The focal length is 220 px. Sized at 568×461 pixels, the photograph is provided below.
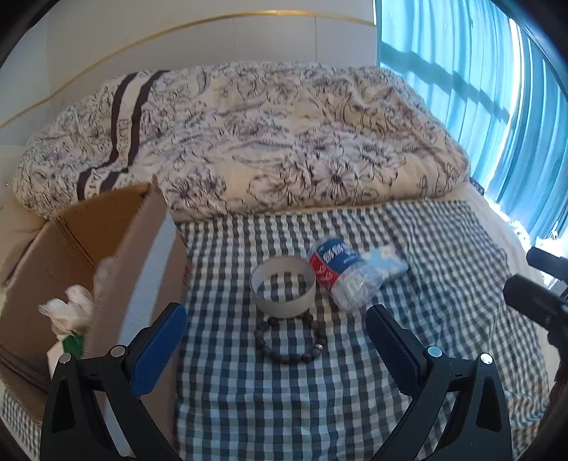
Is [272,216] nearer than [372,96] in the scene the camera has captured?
Yes

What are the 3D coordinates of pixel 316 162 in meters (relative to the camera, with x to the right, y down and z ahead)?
(0.073, -0.143, 0.366)

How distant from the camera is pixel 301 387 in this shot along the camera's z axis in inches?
7.57

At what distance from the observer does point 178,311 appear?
0.098m

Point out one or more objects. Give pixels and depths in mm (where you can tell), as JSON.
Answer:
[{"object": "flowered duvet", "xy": [270, 142], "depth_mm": 403}, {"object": "light blue tissue pack", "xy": [385, 264], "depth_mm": 277}, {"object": "white tape ring", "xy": [283, 286]}, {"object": "checked cloth", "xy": [444, 255], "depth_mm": 294}, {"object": "open cardboard box", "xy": [99, 255]}, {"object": "dark bead bracelet", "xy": [290, 339]}]

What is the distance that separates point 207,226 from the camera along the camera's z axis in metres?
0.378

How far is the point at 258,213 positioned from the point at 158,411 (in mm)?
336

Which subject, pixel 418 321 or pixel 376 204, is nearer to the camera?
pixel 418 321

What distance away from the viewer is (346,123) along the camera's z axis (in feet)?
1.491

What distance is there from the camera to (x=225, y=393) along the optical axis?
18.7 centimetres

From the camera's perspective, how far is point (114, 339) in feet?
0.362

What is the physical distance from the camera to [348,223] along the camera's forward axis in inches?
13.83

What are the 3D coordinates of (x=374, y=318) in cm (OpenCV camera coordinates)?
(4.9, 3.7, 9.6)

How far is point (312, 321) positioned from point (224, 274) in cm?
14.1

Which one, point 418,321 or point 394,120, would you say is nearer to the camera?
point 418,321

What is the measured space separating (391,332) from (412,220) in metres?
0.340

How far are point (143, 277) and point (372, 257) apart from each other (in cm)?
28.0

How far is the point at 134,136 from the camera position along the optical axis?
49.2 cm
